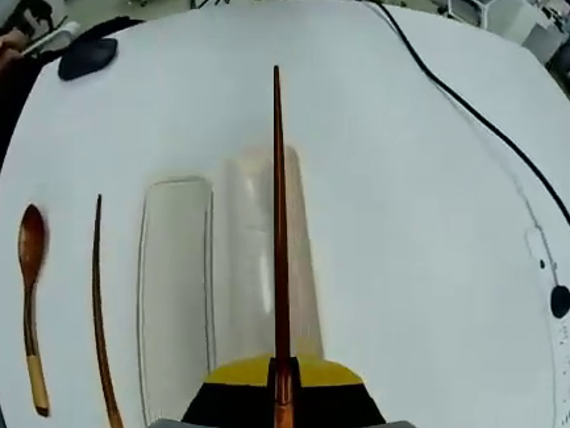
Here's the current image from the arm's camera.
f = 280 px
(1) How far off is the point at (x=73, y=170) from whoever took this picture?
A. 897 mm B. 430 mm C. 206 mm
Solution: C.
(2) Compared with the loose chopstick seen at (x=99, y=320), is the counter seen at (x=421, y=228) closer to the camera?
A. Yes B. No
Solution: B.
(3) How far is the lid seen at (x=174, y=300) located from the loose chopstick seen at (x=99, y=320)?
A. 64 mm B. 30 mm
Solution: A.
(4) how far apart the counter seen at (x=421, y=228) and the case seen at (x=261, y=261)
A. 86 mm B. 129 mm C. 290 mm D. 194 mm
Solution: B.
(5) Which object lies further away from the lens, the point at (x=161, y=66) or the lid seen at (x=174, y=300)?
A. the point at (x=161, y=66) B. the lid seen at (x=174, y=300)
Solution: A.
(6) depth from camera for the case seen at (x=261, y=261)
A. 183 mm B. 125 mm
Solution: A.
(7) Along the viewing direction, how far away is the point at (x=65, y=332)?
A. 299 mm B. 150 mm C. 38 mm D. 75 mm
Solution: B.
